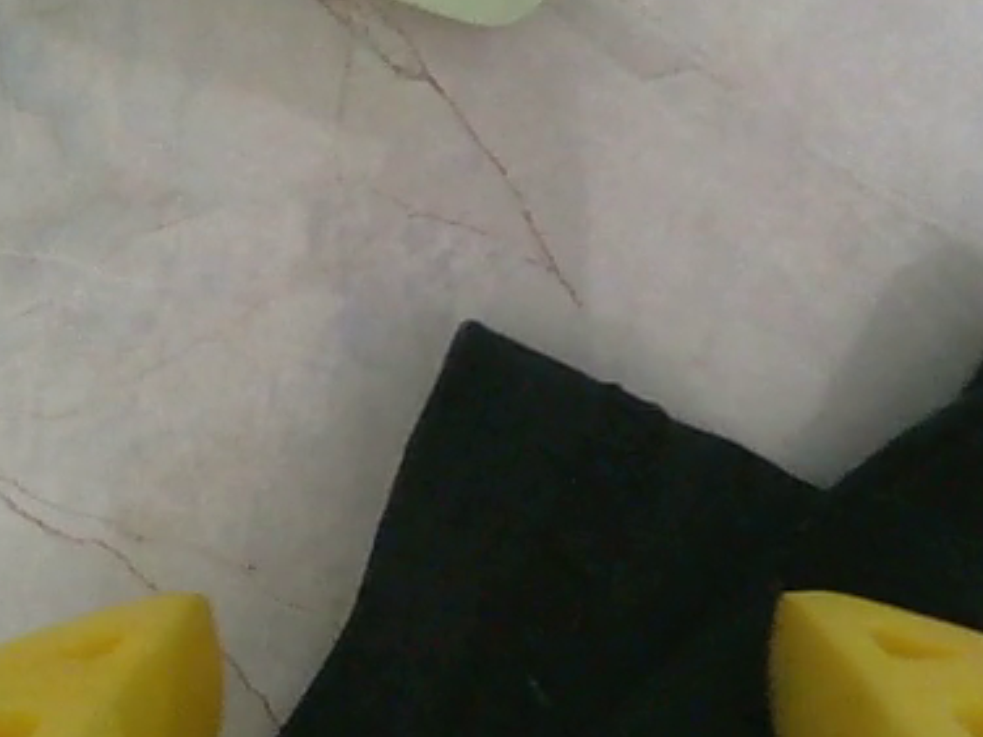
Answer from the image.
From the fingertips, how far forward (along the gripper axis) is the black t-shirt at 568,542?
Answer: ~0.012 metres
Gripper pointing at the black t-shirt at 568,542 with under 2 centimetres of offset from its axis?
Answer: Yep
